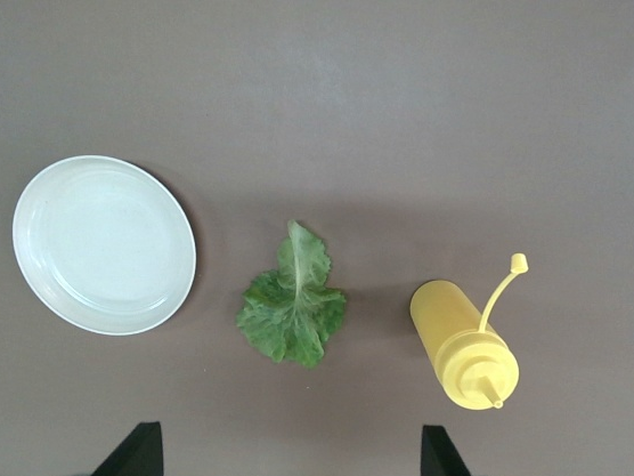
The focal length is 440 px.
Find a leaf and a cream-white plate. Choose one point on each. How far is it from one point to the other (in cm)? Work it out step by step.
Leaf: pixel (291, 314), depth ≈ 49.5 cm
Cream-white plate: pixel (106, 248), depth ≈ 49.1 cm
Gap across the image ≈ 21.9 cm
Depth gap = 49.5 - 49.1 = 0.4 cm
Total distance = sqrt(gap across the image^2 + depth gap^2) = sqrt(21.9^2 + 0.4^2) = 21.9 cm
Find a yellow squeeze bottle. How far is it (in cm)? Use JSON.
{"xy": [476, 368], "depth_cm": 34.2}
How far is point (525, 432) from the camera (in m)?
0.554
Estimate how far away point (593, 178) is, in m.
0.461
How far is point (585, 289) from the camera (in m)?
0.497
